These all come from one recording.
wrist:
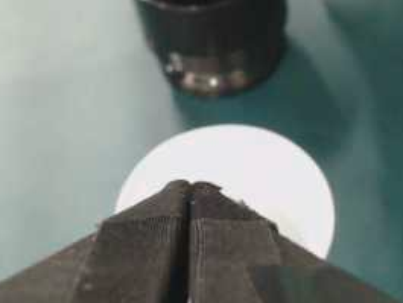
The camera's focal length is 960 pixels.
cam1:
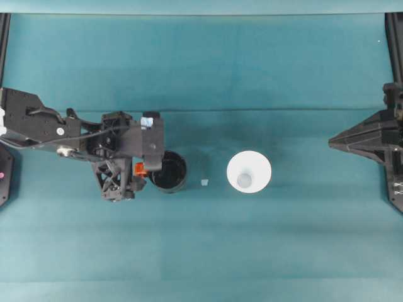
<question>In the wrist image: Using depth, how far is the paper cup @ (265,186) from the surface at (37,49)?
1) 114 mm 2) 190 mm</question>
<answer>2) 190 mm</answer>
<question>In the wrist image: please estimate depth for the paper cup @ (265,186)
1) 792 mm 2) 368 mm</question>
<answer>2) 368 mm</answer>
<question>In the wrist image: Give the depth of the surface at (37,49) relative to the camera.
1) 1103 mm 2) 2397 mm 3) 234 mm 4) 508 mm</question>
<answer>4) 508 mm</answer>
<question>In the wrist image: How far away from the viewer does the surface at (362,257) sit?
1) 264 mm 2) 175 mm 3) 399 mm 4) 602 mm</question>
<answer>3) 399 mm</answer>
